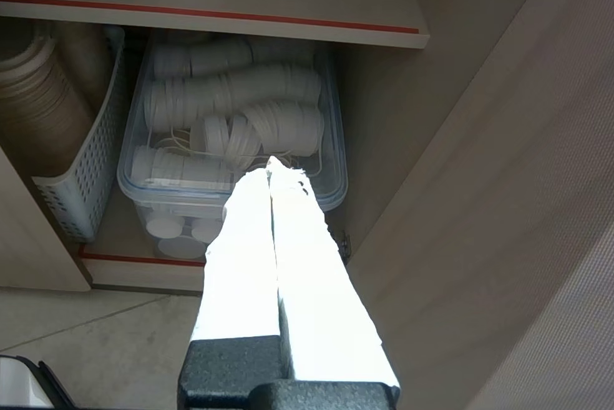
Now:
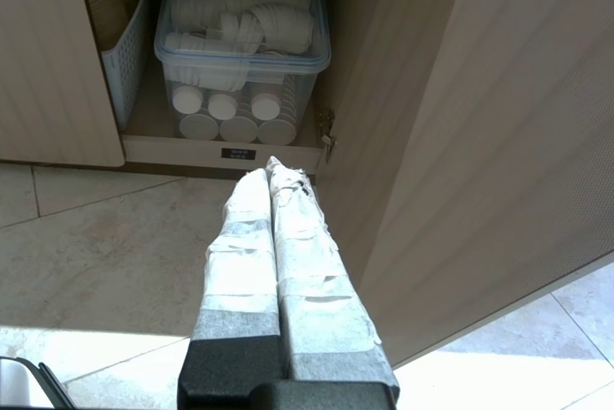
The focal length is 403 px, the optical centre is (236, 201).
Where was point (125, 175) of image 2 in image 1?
[95, 293]
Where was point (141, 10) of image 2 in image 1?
[109, 106]
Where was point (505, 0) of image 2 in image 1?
out of view
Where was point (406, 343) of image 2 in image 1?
out of view
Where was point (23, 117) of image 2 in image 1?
out of view
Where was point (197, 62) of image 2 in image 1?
[172, 196]
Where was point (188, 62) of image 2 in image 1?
[161, 199]
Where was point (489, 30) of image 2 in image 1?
out of view
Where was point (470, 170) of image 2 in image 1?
out of view
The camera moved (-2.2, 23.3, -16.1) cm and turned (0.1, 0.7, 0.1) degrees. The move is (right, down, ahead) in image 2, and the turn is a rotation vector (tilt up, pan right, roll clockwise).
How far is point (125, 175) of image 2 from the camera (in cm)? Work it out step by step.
Same point in image 1: (95, 293)
Lens distortion: small
Corrected for the turn = (95, 293) rotated by (-0.1, -0.7, -0.1) degrees = (90, 294)
Shift in y = 294 - 175 = 119 px
Pixels from centre = 294 - 201 = 93 px
Depth = (focal length * move down - pixels from centre * move ahead) / shift = (403 * 23.3 - 93 * (-16.1)) / 119 = (9389.9 - (-1497.3)) / 119 = 10887.2 / 119 = 91.5 cm
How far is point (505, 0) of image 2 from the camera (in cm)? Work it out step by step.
Same point in image 1: out of view, so can't triangulate
Depth: about 30.3 cm
